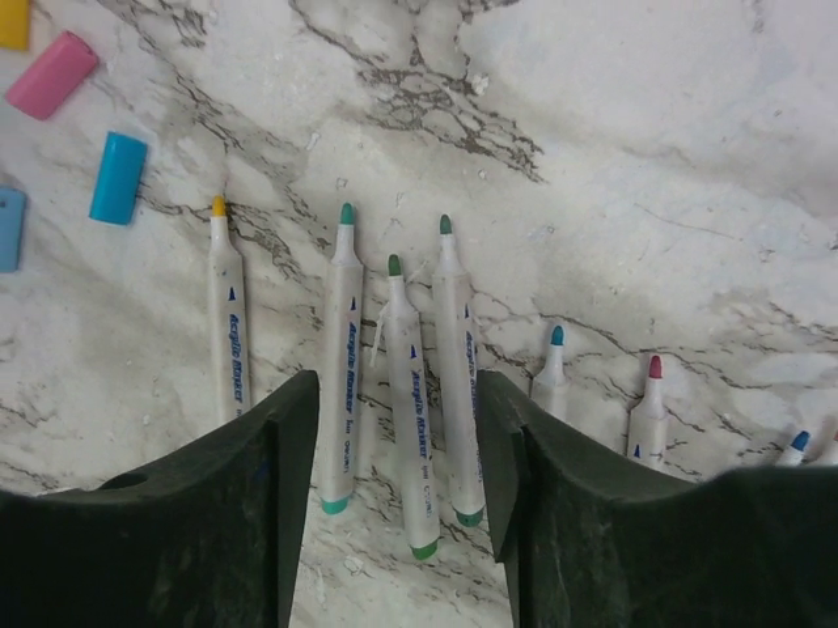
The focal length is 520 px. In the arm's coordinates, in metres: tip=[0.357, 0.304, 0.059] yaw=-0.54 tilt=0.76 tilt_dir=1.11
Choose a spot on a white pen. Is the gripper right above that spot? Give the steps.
White pen: at (345, 275)
Spot straight below the gripper: (408, 354)
Offset right in the image ≈ -0.020 m
Offset up in the image ≈ 0.029 m
Image right, in the arm's axes = (cos(yaw), sin(yaw)) = (cos(-0.54), sin(-0.54)) = (0.858, -0.514)
Image up, in the arm's axes = (-sin(yaw), cos(yaw)) = (0.514, 0.858)
Move = offset right · image right + offset up · image up = -0.020 · (0.858, -0.514) + 0.029 · (0.514, 0.858) = (-0.002, 0.035) m
Goal = tip + move = (0.357, 0.304) + (-0.002, 0.035) = (0.355, 0.339) m
Distance to move = √((-0.002)² + 0.035²) = 0.035 m
Lined up (within 0.02 m)? 0.035 ≥ 0.02, so no
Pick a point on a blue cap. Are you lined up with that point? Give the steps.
Blue cap: at (123, 157)
Spot straight below the gripper: (408, 354)
Offset right in the image ≈ -0.096 m
Offset up in the image ≈ 0.068 m
Image right, in the arm's axes = (cos(yaw), sin(yaw)) = (cos(-0.54), sin(-0.54)) = (0.858, -0.514)
Image up, in the arm's axes = (-sin(yaw), cos(yaw)) = (0.514, 0.858)
Move = offset right · image right + offset up · image up = -0.096 · (0.858, -0.514) + 0.068 · (0.514, 0.858) = (-0.047, 0.108) m
Goal = tip + move = (0.357, 0.304) + (-0.047, 0.108) = (0.310, 0.412) m
Distance to move = √((-0.047)² + 0.108²) = 0.118 m
Lined up (within 0.02 m)? 0.118 ≥ 0.02, so no
